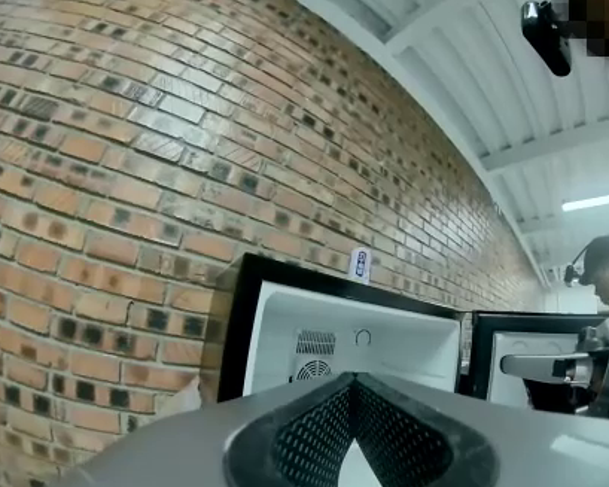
Input: How far into the scene is the fridge @ column 349, row 341, counting from the camera?
Output: 47 cm.
Input: Out of the spot at column 291, row 234 and the spot at column 283, row 379, which one is the farther away?
Output: The spot at column 291, row 234, I'd say.
Input: What's the depth to the spot at column 489, row 244?
Output: 142 cm.
Input: Who's farther from the camera here, the spot at column 372, row 297 or the spot at column 343, row 192?
Output: Probably the spot at column 343, row 192.
Input: Can you tell me which is farther away, the spot at column 201, row 239 or the spot at column 444, row 121?
Output: The spot at column 444, row 121, it's more distant.
Input: Now find how far the fridge @ column 349, row 341 is from the spot at column 489, row 244.
Output: That's roughly 167 cm.
